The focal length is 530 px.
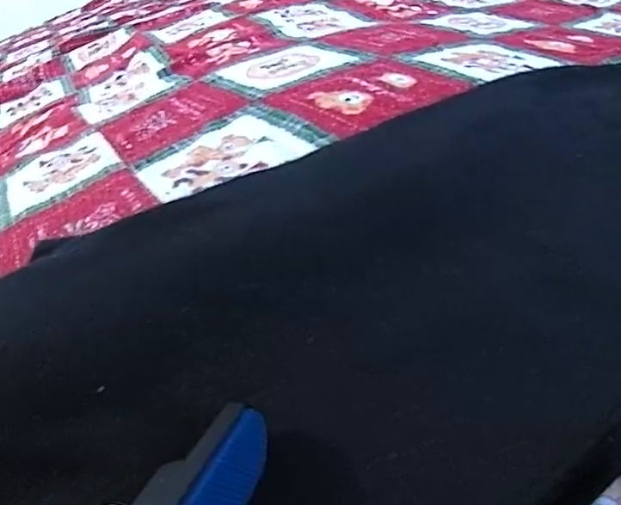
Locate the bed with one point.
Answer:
[307, 95]

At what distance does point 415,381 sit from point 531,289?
46 mm

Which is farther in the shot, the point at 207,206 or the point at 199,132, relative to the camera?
the point at 199,132

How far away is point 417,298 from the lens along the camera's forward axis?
0.140 metres

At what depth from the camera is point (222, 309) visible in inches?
5.50

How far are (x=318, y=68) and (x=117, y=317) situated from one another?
0.251 metres

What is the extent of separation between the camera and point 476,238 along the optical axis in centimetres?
15.4

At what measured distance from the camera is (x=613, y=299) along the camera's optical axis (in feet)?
0.438

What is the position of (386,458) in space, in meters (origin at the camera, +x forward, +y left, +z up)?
(0.110, -0.015, -0.046)

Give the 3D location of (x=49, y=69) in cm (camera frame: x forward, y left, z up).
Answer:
(55.9, 32.9, 21.5)

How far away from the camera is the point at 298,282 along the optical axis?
0.145 metres

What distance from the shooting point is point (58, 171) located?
0.295 metres

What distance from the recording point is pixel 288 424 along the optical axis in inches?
4.64

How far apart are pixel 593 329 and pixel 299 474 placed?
0.086 m

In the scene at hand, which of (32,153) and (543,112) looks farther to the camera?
(32,153)

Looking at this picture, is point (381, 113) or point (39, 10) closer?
point (381, 113)

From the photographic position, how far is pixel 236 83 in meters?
0.347
